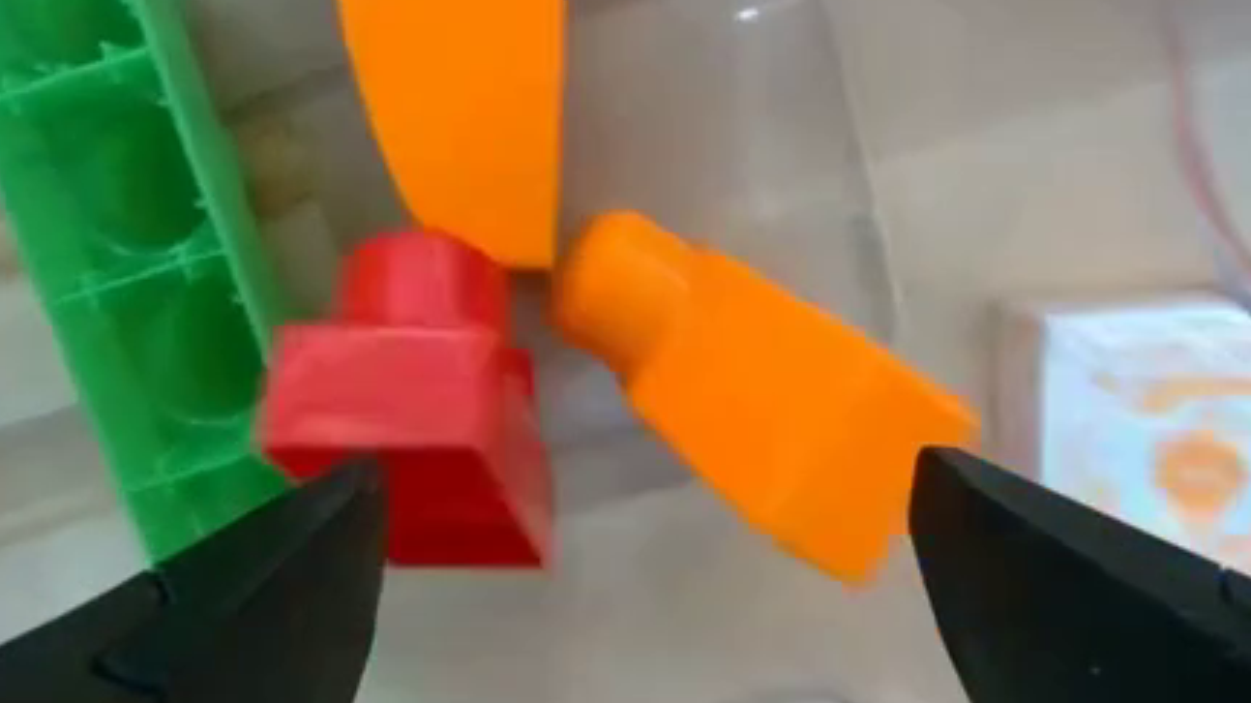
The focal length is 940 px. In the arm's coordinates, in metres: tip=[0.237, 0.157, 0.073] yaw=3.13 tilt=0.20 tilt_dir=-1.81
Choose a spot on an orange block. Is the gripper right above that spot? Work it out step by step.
Orange block: at (761, 396)
Where the gripper would land: (619, 391)
Offset right in the picture ≈ 0.022 m
Offset up in the picture ≈ 0.001 m
Picture right, in the arm's axes = (cos(yaw), sin(yaw)) = (cos(3.13), sin(3.13)) = (-1.000, 0.012)
Picture up, in the arm's axes = (-sin(yaw), cos(yaw)) = (-0.012, -1.000)
Move = offset right × picture right + offset up × picture up = 0.022 × (-1.000, 0.012) + 0.001 × (-0.012, -1.000) = (-0.022, -0.001) m
New position = tip + move = (0.237, 0.157) + (-0.022, -0.001) = (0.215, 0.156) m
Distance to move = √((-0.022)² + (-0.001)²) = 0.022 m
Lined up (within 0.02 m)? 0.022 ≥ 0.02, so no
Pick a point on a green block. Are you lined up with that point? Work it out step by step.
Green block: at (97, 169)
Where the gripper would land: (619, 391)
Offset right in the picture ≈ -0.085 m
Offset up in the picture ≈ 0.038 m
Picture right, in the arm's axes = (cos(yaw), sin(yaw)) = (cos(3.13), sin(3.13)) = (-1.000, 0.012)
Picture up, in the arm's axes = (-sin(yaw), cos(yaw)) = (-0.012, -1.000)
Move = offset right × picture right + offset up × picture up = -0.085 × (-1.000, 0.012) + 0.038 × (-0.012, -1.000) = (0.085, -0.039) m
New position = tip + move = (0.237, 0.157) + (0.085, -0.039) = (0.322, 0.118) m
Distance to move = √(0.085² + (-0.039)²) = 0.094 m
Lined up (within 0.02 m)? 0.094 ≥ 0.02, so no
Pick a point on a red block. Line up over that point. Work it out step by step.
Red block: at (410, 408)
Where the gripper would land: (619, 391)
Offset right in the picture ≈ -0.032 m
Offset up in the picture ≈ 0.004 m
Picture right, in the arm's axes = (cos(yaw), sin(yaw)) = (cos(3.13), sin(3.13)) = (-1.000, 0.012)
Picture up, in the arm's axes = (-sin(yaw), cos(yaw)) = (-0.012, -1.000)
Move = offset right × picture right + offset up × picture up = -0.032 × (-1.000, 0.012) + 0.004 × (-0.012, -1.000) = (0.032, -0.004) m
New position = tip + move = (0.237, 0.157) + (0.032, -0.004) = (0.269, 0.153) m
Distance to move = √(0.032² + (-0.004)²) = 0.032 m
Lined up before moving (within 0.02 m)? 0.032 ≥ 0.02, so no
